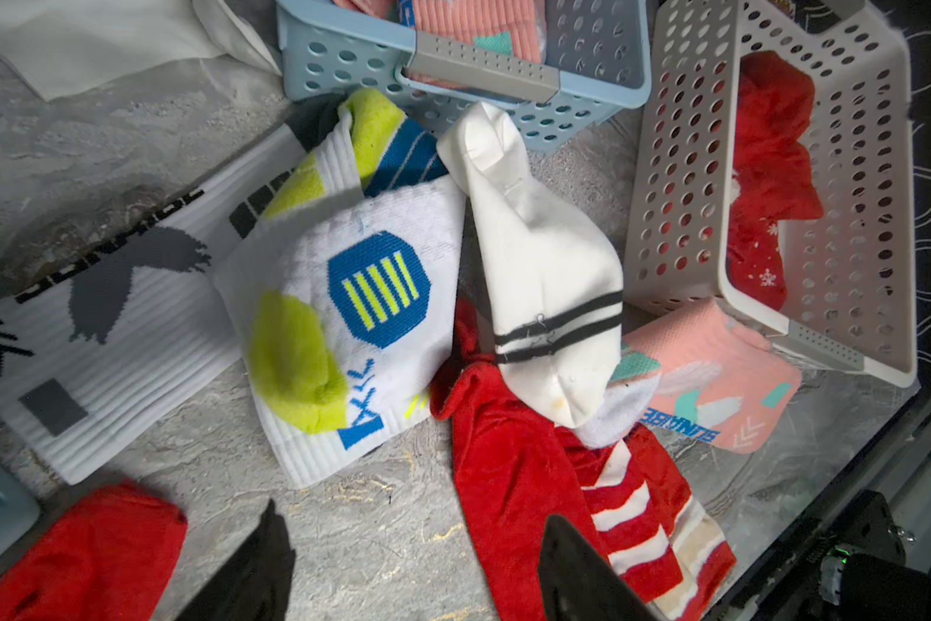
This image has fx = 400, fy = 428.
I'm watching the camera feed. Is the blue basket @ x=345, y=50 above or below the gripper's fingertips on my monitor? above
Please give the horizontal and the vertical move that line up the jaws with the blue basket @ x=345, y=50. 4 cm left, 11 cm up
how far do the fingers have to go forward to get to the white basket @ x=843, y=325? 23 cm
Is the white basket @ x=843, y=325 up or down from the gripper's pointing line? down
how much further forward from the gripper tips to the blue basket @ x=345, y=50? 17 cm
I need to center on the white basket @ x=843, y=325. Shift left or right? right
